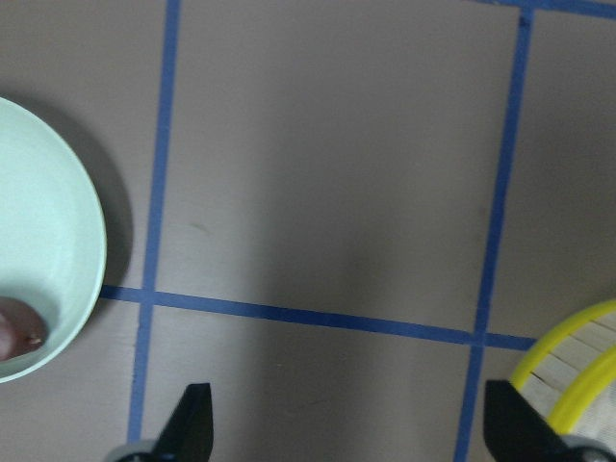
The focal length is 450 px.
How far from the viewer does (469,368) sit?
326 millimetres

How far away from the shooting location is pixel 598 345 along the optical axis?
281mm

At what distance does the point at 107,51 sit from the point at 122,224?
12.2 centimetres

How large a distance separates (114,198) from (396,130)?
0.207m

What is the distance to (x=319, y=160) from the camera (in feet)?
1.041

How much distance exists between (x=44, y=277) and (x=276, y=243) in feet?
0.554

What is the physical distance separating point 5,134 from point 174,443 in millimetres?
295

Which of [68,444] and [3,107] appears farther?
[68,444]

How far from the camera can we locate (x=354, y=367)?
326 millimetres

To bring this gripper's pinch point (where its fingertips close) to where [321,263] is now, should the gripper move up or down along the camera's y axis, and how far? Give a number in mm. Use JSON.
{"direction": "up", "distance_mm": 35}

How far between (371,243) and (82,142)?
218 mm

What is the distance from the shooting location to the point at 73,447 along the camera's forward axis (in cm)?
33.1

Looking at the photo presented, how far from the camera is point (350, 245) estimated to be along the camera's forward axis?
321mm

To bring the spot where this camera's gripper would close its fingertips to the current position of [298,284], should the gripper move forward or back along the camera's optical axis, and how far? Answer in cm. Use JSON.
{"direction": "forward", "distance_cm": 16.2}

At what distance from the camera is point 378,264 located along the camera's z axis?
1.055ft

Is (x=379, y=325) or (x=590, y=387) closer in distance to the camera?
(x=590, y=387)

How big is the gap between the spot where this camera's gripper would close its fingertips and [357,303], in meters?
0.164

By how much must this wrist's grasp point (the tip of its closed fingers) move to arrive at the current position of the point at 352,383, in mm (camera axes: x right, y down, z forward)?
(18, 54, 167)

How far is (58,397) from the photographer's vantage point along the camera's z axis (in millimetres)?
329

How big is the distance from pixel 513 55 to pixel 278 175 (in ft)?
0.608

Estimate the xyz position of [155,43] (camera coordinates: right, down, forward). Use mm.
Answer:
(-110, -131, 312)

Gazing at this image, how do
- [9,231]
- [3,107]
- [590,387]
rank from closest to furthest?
[590,387] → [3,107] → [9,231]

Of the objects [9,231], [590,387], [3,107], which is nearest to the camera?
[590,387]

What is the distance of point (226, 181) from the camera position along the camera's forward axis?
1.044ft

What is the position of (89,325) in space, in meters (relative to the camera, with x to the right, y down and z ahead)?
(-0.163, 0.070, 0.325)

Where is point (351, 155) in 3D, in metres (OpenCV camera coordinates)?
(0.028, -0.053, 0.317)

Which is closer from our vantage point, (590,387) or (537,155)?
(590,387)
